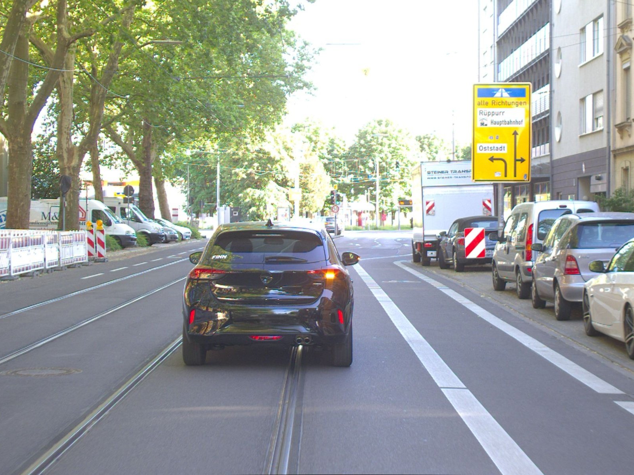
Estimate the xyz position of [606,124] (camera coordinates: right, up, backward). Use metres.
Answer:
(10.90, 4.24, -50.93)

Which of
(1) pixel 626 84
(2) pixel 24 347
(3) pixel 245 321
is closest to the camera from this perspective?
(3) pixel 245 321

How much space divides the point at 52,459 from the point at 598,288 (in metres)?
10.5

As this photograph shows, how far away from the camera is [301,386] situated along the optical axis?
12.2m

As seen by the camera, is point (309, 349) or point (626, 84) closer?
point (309, 349)

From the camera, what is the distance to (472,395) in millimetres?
11683

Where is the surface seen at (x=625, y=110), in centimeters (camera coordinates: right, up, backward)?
(1083, 444, -4747)

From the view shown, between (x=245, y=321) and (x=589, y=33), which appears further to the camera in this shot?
(x=589, y=33)

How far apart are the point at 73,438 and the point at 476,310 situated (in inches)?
525

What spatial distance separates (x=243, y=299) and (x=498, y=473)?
4.93 m

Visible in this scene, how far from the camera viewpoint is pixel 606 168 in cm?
5048

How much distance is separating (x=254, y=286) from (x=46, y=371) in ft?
7.06

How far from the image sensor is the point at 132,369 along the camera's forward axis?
1315cm

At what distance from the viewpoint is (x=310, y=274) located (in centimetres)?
1274

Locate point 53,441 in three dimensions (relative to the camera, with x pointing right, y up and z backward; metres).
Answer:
(-1.77, -1.36, -9.16)

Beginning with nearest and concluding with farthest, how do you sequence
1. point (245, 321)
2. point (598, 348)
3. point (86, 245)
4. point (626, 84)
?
1. point (245, 321)
2. point (598, 348)
3. point (86, 245)
4. point (626, 84)

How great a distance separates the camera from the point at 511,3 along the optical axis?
78357 mm

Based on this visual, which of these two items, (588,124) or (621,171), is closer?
(621,171)

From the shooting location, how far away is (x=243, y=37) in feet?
199

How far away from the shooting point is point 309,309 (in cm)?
1270

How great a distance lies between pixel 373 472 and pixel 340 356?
596 cm

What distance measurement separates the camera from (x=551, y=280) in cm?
2197

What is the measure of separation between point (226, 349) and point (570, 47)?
4774cm
